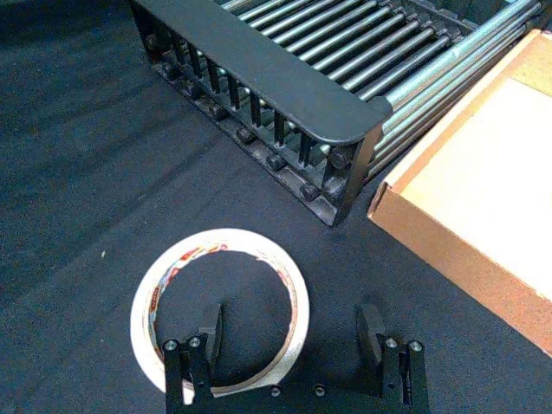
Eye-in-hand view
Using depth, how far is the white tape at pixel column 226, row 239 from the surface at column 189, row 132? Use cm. 10.2 centimetres
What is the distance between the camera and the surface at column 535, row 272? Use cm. 19.5 centimetres
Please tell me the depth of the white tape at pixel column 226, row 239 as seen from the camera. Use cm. 20.2 centimetres
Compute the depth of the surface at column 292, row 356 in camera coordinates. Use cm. 16.5 centimetres
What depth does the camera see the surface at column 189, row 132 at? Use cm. 25.9 centimetres
